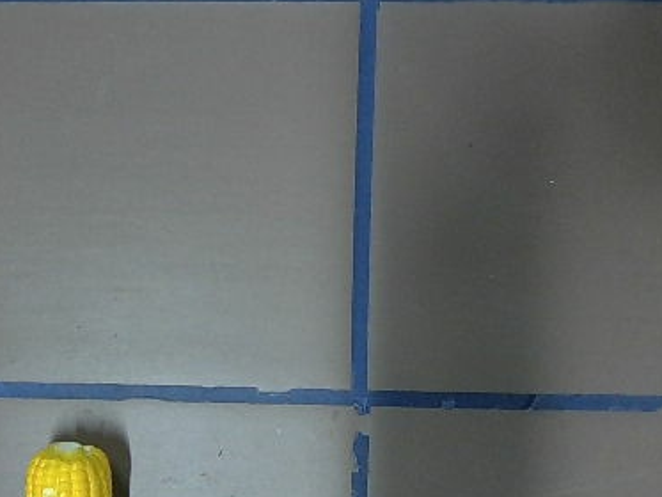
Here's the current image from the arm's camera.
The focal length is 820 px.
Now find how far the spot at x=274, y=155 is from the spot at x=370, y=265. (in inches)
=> 3.4 inches
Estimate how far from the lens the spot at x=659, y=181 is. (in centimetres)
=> 49.9 centimetres
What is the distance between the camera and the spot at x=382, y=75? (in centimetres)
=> 49.5 centimetres
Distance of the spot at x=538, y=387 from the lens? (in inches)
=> 19.7 inches
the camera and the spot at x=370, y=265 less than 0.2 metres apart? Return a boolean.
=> False
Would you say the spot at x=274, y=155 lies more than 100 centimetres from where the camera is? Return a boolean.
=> False
